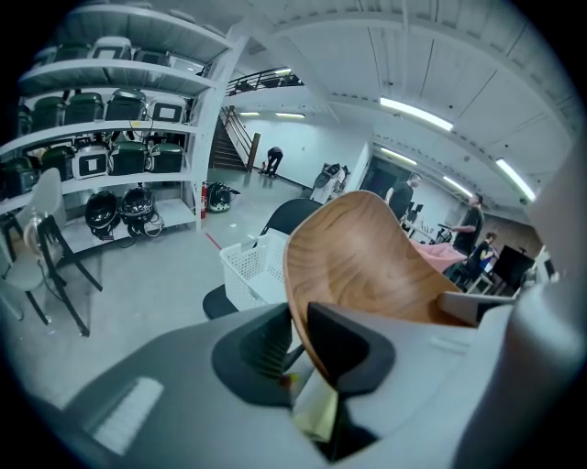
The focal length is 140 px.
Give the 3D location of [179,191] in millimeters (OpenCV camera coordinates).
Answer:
(-1518, -548, 1403)

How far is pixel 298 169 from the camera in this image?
176.09 inches

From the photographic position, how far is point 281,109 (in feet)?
12.677

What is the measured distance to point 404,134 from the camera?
2.657 metres

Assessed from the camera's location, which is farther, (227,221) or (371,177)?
(371,177)

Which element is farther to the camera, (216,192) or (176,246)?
(216,192)

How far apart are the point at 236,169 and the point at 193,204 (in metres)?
3.114

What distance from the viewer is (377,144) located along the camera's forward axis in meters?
3.888

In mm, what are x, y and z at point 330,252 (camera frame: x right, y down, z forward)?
(39, 21, 164)

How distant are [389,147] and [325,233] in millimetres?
5314

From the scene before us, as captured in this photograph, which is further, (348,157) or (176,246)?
(348,157)

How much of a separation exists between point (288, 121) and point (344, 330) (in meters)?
5.834

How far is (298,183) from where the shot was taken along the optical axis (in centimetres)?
459.4

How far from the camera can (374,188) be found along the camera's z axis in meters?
5.677

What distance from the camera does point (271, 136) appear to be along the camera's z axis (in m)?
4.588

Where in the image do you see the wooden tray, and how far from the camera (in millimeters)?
[362, 260], 176 millimeters

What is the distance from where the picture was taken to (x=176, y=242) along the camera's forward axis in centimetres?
107.1
